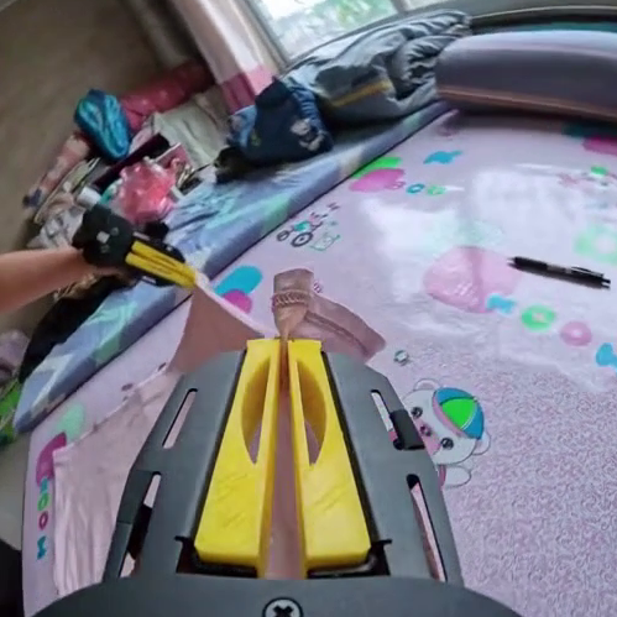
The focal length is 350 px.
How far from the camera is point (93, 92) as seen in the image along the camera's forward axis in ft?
8.03

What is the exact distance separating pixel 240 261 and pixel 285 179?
0.43 m

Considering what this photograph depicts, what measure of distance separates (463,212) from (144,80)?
370.4 cm

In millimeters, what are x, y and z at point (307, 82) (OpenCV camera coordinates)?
(14, -1100, 1506)

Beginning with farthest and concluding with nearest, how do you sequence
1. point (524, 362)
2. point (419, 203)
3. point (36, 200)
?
point (36, 200) → point (419, 203) → point (524, 362)

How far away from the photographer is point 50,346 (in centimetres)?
125.6

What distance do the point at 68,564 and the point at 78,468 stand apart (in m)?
0.27

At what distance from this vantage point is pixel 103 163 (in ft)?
8.79

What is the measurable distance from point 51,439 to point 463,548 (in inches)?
46.13

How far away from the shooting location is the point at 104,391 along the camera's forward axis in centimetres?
94.2

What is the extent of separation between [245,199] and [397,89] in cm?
77.3

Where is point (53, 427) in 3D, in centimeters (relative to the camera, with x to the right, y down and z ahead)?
(-85.9, 38.7, 92.6)

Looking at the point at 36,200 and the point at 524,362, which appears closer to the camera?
the point at 524,362

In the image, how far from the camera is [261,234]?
45.86 inches

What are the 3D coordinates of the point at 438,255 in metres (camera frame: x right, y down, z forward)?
(0.284, -0.119, 0.735)

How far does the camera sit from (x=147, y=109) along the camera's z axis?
2783 mm

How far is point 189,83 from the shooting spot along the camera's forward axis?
9.533ft

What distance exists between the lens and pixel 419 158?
44.48 inches

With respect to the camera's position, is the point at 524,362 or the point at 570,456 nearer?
the point at 570,456

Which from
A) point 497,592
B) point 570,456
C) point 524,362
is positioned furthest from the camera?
point 524,362

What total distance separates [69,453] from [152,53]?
3.94m

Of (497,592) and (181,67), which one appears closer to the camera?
(497,592)

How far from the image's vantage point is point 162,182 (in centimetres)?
192.0
